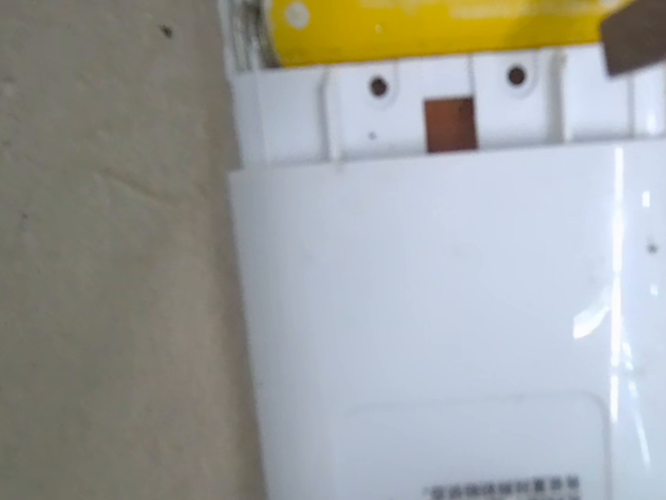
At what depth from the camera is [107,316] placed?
4.04 inches

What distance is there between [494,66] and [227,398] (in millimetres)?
60

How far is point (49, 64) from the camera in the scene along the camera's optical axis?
0.325ft

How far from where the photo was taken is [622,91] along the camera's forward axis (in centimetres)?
6.5

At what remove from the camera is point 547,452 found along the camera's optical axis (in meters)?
0.07

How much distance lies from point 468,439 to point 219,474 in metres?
0.05

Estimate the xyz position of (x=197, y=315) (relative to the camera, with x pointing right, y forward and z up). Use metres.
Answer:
(-0.018, 0.099, -0.009)

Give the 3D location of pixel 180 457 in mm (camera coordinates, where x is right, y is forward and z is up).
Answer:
(-22, 103, -30)

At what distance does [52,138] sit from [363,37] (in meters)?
0.05

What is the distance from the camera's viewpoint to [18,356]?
0.353 feet

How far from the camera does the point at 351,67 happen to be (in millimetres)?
72

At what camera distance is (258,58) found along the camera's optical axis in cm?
7.6

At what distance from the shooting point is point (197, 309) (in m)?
0.10

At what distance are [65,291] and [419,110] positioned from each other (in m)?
0.06

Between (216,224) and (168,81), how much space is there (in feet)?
0.06

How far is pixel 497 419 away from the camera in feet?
0.23

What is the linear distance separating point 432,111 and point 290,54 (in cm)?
1.7

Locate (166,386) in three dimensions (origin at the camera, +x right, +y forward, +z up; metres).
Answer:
(-0.023, 0.102, -0.019)
